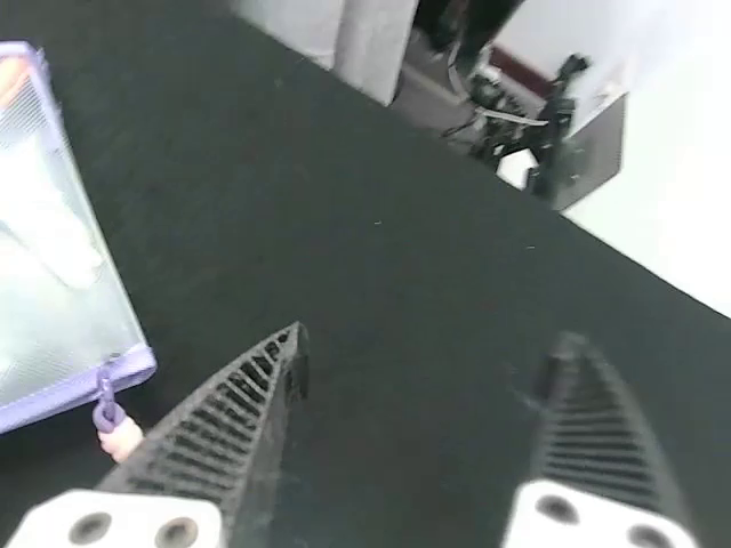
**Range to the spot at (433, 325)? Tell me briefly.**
The camera depth at the spot at (433, 325) is 0.348 meters.

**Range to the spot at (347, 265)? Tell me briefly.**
The camera depth at the spot at (347, 265) is 0.346 meters.

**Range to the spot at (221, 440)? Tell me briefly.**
The camera depth at the spot at (221, 440) is 0.090 meters.

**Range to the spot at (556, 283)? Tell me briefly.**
The camera depth at the spot at (556, 283) is 0.399 meters.

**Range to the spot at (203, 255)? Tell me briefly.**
The camera depth at the spot at (203, 255) is 0.316 meters.

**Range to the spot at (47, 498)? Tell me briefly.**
The camera depth at the spot at (47, 498) is 0.238 meters.

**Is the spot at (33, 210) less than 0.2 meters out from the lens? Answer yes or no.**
No

